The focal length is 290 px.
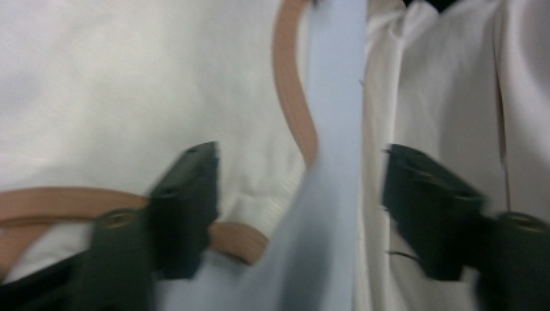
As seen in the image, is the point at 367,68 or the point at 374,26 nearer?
the point at 367,68

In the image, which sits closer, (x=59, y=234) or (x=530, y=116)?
(x=59, y=234)

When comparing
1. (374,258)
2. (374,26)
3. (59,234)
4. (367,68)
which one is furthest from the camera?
(374,26)

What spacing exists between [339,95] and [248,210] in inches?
3.19

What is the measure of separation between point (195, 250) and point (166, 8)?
5.56 inches

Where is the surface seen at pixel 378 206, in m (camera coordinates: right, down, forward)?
(0.061, 0.030, 0.171)

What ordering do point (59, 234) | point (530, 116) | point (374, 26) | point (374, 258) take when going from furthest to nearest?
1. point (374, 26)
2. point (374, 258)
3. point (530, 116)
4. point (59, 234)

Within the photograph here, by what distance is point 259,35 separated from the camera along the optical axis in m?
0.16

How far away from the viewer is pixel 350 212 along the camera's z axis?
13.5 centimetres

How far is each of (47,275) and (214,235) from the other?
2.04 inches

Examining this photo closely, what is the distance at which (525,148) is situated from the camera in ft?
0.42

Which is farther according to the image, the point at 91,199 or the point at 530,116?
the point at 530,116

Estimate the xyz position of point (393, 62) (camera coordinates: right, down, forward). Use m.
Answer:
(0.085, -0.067, 0.208)

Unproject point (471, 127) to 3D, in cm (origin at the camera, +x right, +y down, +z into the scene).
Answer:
(10.6, -1.5, 15.5)

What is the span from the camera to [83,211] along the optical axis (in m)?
0.11

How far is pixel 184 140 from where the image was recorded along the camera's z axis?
132mm

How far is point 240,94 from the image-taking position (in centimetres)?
14.6

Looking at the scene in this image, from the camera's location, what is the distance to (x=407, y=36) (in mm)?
227

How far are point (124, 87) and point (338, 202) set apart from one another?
0.12 meters

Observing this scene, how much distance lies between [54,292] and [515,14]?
0.24 meters

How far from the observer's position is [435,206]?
0.07m

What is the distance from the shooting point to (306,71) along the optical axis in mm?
161

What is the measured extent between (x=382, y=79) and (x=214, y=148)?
0.15 meters
